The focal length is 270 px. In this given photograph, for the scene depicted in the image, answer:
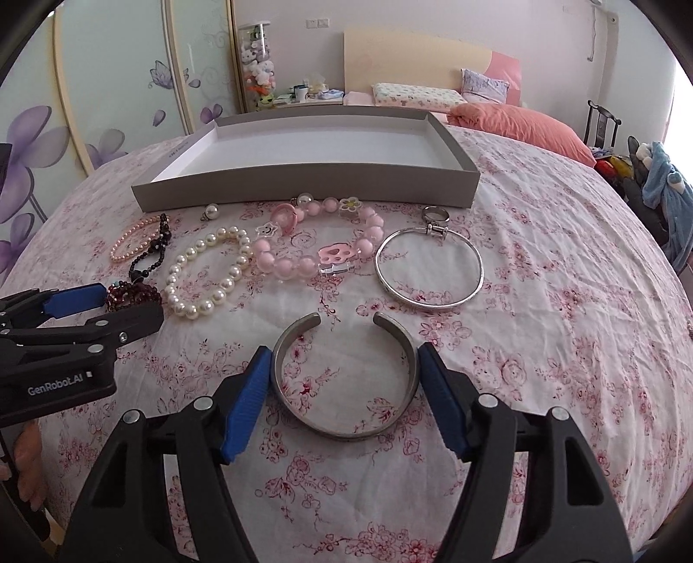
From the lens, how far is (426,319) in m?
0.14

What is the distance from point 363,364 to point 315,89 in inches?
84.28

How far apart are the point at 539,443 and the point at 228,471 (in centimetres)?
11.9

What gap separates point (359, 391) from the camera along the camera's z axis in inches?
4.43

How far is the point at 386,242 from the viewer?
6.78 inches

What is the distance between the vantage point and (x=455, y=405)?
0.237 ft

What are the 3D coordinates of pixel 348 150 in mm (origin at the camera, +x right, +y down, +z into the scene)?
(3, -144, 272)

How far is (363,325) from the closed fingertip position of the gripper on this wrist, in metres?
0.02

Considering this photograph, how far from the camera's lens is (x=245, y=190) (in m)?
0.20

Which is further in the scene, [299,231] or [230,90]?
[230,90]

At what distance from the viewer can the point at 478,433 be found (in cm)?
6.1

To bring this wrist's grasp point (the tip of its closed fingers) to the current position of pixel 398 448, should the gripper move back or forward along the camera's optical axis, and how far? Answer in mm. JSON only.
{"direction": "back", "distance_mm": 35}

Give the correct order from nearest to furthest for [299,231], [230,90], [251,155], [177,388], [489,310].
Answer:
[177,388] < [489,310] < [299,231] < [251,155] < [230,90]

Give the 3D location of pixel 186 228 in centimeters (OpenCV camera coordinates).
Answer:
(-13.6, -4.5, 19.5)

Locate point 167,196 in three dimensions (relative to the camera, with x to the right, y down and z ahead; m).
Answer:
(-0.168, -0.079, 0.202)

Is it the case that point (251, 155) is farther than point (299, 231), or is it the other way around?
point (251, 155)

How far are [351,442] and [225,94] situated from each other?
2234mm

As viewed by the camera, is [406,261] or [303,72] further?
[303,72]

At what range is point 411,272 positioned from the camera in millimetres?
158

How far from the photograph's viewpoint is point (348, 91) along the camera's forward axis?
1.70m

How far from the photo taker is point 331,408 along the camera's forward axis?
10.8 cm

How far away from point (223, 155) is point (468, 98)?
6.535 feet

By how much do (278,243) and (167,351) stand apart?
101mm

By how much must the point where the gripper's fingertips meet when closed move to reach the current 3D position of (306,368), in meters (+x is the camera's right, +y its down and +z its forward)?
(-0.020, 0.005, -0.009)

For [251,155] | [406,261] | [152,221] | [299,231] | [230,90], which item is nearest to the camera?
[406,261]

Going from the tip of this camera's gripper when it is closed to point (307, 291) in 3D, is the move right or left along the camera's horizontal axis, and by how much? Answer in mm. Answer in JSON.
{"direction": "left", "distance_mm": 23}

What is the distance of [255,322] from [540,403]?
0.518 feet
